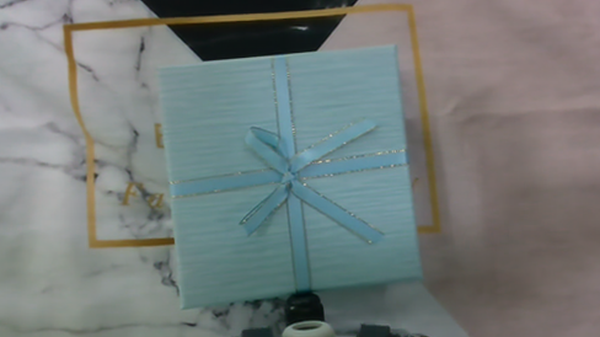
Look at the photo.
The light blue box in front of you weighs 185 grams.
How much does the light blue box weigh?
185 grams
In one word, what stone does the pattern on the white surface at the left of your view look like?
marble
Find the depth of the surface at column 529, row 17.
42.7 cm.
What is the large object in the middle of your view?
a gift box
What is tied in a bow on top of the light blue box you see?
a blue ribbon
